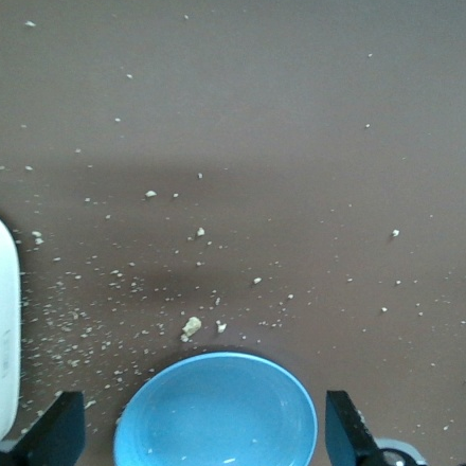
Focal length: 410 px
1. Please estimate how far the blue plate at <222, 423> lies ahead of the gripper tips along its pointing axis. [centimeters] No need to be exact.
24cm
